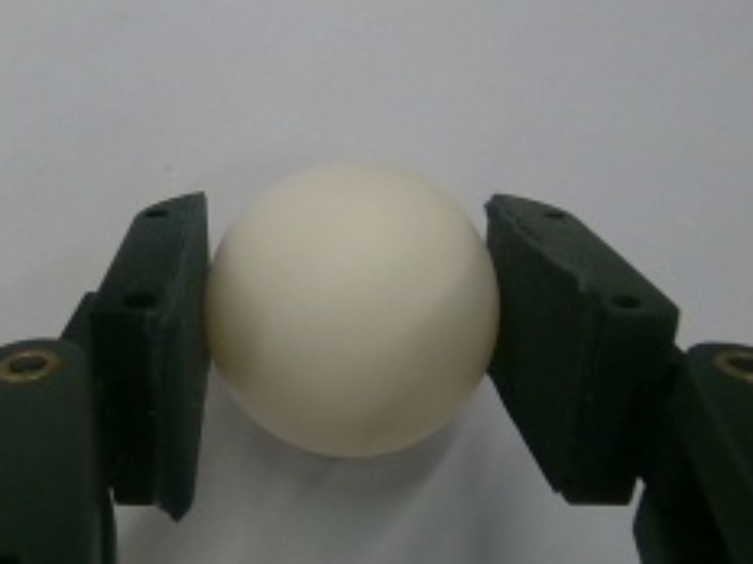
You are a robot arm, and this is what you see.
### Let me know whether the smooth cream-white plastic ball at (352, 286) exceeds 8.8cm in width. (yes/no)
no

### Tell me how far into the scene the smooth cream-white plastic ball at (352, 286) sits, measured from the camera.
0.076m

